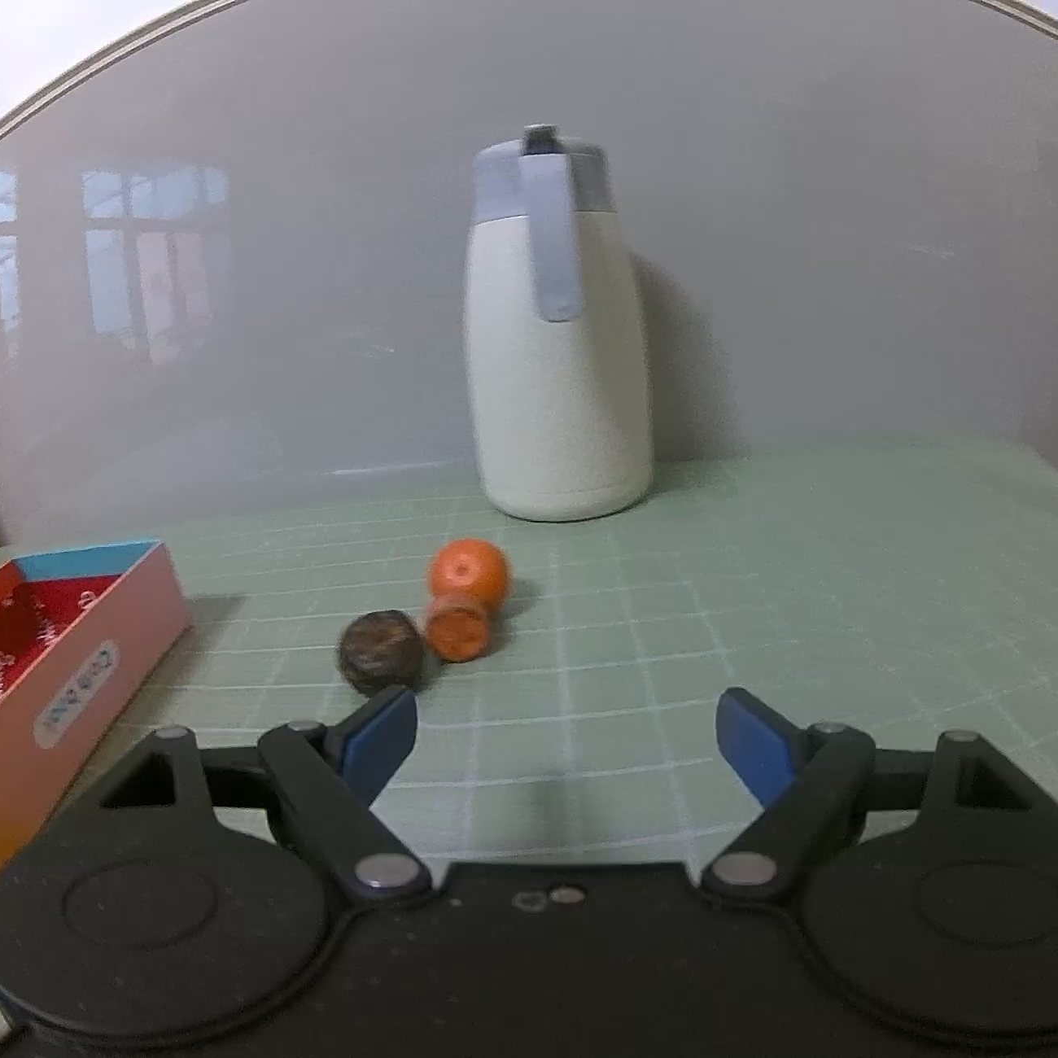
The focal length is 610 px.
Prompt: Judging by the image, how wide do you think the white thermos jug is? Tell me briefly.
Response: The white thermos jug: about 0.119m.

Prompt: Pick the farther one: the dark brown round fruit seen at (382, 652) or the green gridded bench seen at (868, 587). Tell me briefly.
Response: The green gridded bench, I'd say.

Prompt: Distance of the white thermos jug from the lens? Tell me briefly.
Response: Looks like 0.357m.

